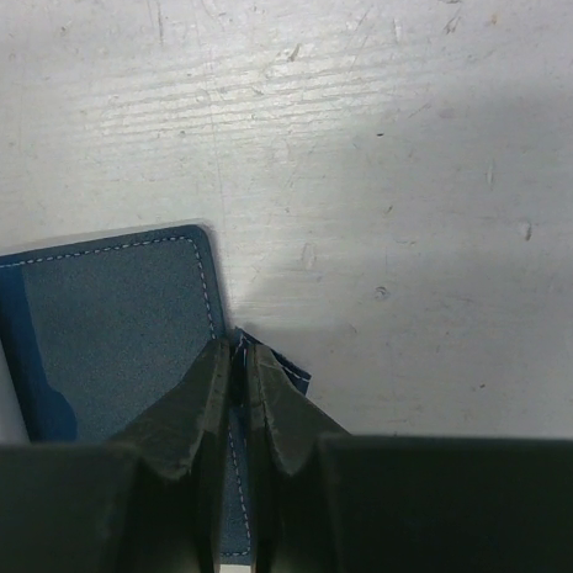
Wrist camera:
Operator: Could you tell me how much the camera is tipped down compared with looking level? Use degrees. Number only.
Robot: 72
